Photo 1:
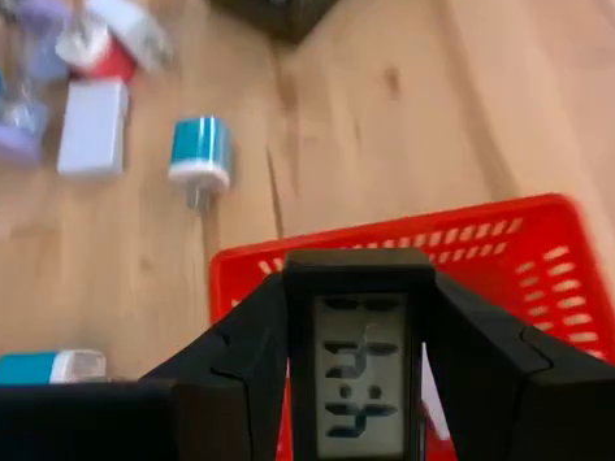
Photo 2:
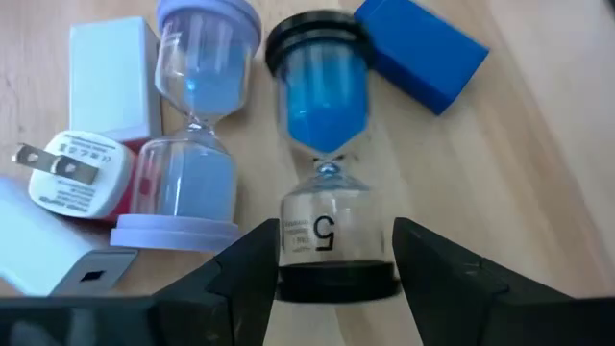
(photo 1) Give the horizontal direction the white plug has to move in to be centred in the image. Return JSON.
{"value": "right"}

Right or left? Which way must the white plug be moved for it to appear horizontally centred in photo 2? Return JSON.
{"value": "right"}

